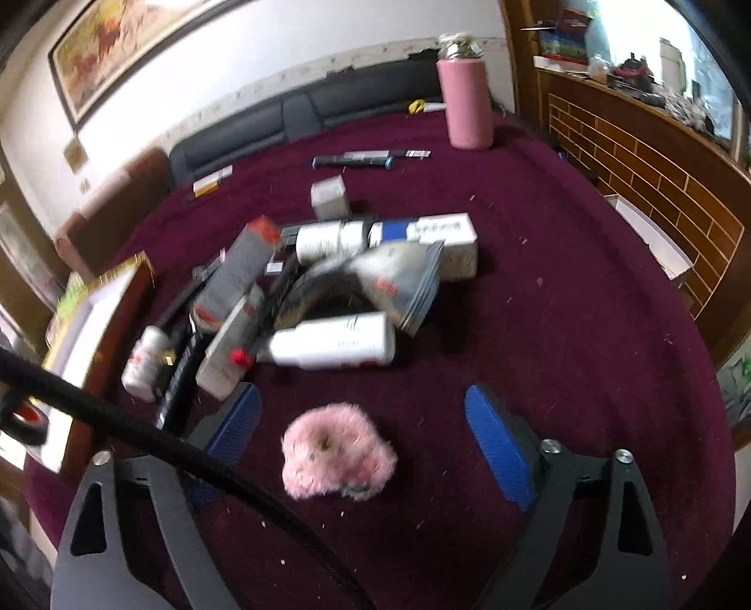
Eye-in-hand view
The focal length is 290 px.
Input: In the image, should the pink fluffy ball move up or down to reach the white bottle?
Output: up
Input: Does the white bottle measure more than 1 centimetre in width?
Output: Yep
